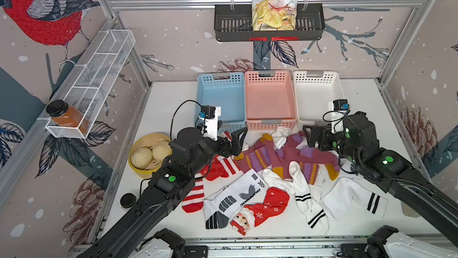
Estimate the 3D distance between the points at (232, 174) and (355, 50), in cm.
79.5
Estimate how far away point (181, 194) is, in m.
0.551
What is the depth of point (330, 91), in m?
1.185
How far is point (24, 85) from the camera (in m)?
0.621
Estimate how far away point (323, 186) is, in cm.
88.7
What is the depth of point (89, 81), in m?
0.802
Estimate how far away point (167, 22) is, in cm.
104.8
